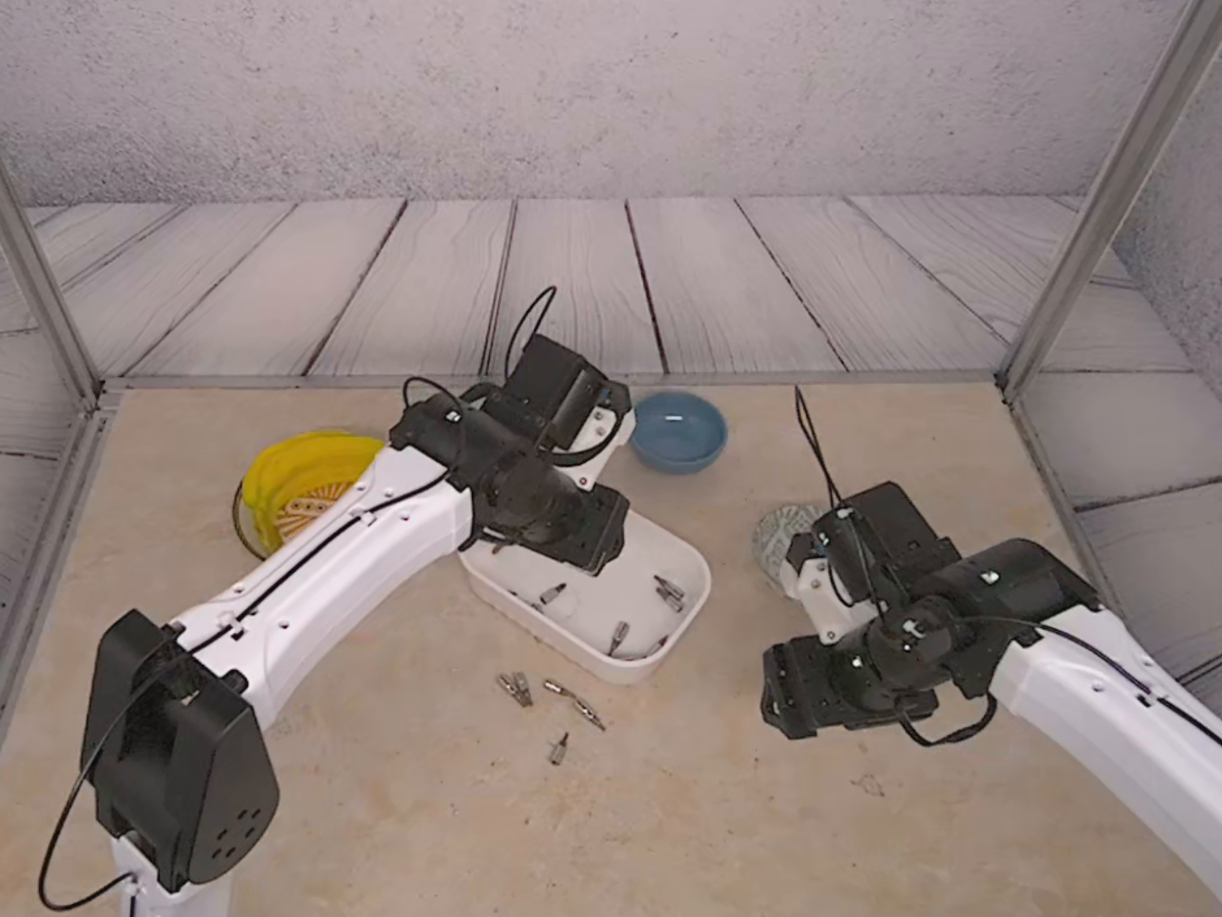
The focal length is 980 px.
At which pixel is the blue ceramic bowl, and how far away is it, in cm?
(672, 433), 116.1 cm
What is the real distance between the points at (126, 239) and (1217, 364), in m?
1.128
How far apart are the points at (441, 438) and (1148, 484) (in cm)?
83.0
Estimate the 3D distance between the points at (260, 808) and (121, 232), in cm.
79.3
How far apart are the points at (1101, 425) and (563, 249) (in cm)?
70.2
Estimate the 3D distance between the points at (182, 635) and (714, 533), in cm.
69.8
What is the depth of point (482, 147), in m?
1.030
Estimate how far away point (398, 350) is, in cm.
123.0
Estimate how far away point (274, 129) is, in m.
1.014
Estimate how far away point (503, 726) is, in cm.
94.1
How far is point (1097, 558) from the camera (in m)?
1.112
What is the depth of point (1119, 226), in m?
1.068
